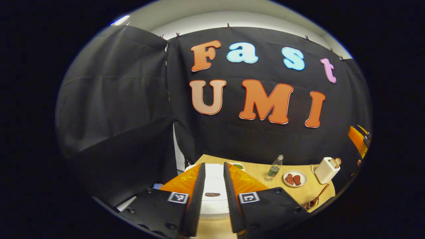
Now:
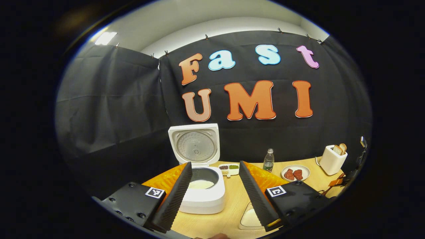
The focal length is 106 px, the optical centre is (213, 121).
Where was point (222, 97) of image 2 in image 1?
[238, 92]
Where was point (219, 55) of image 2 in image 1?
[241, 47]
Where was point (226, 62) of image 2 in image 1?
[247, 56]
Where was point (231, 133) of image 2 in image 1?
[239, 131]
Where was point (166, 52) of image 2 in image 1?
[177, 34]
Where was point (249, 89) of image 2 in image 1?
[268, 90]
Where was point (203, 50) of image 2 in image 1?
[223, 38]
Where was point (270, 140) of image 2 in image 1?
[276, 144]
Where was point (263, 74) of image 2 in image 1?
[285, 78]
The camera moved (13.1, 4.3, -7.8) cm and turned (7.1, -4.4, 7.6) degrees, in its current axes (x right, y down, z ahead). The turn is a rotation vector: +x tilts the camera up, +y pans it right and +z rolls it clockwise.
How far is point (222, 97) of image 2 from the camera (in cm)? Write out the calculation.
Same point in image 1: (238, 92)
Lens distortion: too large to triangulate
Depth by eye ≈ 80.9 cm
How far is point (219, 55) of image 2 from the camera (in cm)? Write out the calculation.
Same point in image 1: (241, 47)
Lens distortion: too large to triangulate
Depth by eye ≈ 76.5 cm
